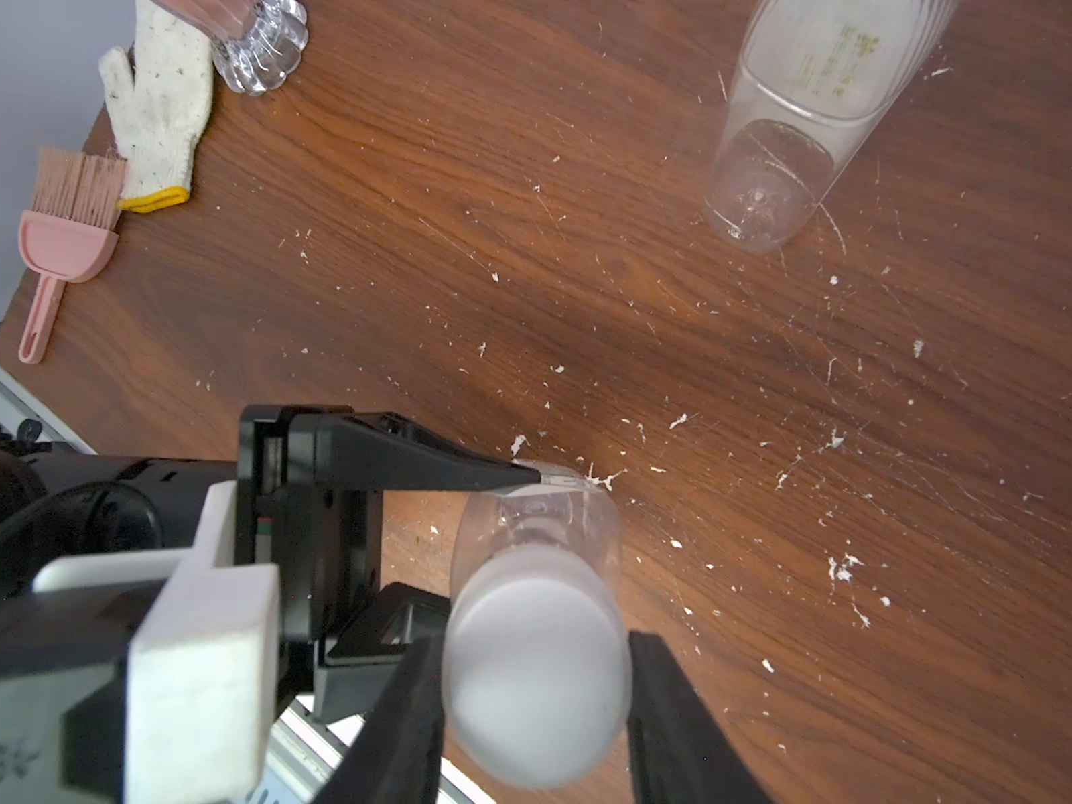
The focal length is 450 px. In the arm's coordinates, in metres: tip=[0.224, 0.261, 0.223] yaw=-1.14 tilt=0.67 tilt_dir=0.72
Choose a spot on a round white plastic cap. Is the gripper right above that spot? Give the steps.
Round white plastic cap: pixel (536, 668)
Going straight down, the gripper lands at: (519, 661)
Error right in the image: about 0.006 m
Error up in the image: about 0.003 m
Image right, in the arm's axes = (cos(yaw), sin(yaw)) = (cos(-1.14), sin(-1.14)) = (0.418, -0.909)
Image up, in the arm's axes = (-sin(yaw), cos(yaw)) = (0.909, 0.418)
Move = error right * image right + error up * image up = 0.006 * (0.418, -0.909) + 0.003 * (0.909, 0.418) = (0.005, -0.004) m
Goal = tip + move = (0.224, 0.261) + (0.005, -0.004) = (0.229, 0.257) m
Distance to move = sqrt(0.005^2 + (-0.004)^2) = 0.006 m
Lined up (within 0.02 m)? 0.006 < 0.02, so yes
